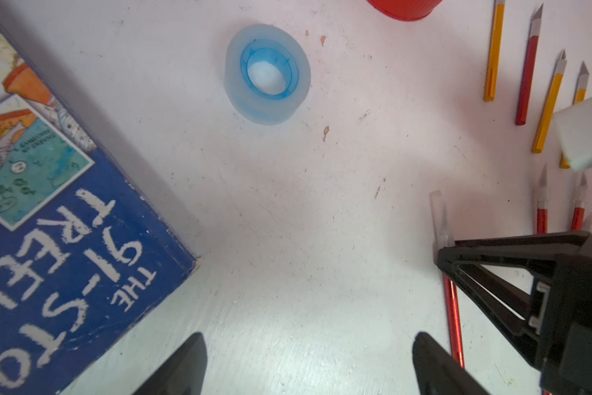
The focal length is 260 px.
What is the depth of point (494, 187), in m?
0.236
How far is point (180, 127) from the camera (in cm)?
14.9
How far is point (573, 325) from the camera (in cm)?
13.1
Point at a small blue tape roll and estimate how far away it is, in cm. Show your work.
Pixel: (261, 43)
Endpoints: (225, 74), (310, 74)
Span in the image = 310 - 225 = 85 px
True span ≈ 5.1 cm
Depth = focal length * true span / span in the image = 260 * 5.1 / 85 = 15.6 cm
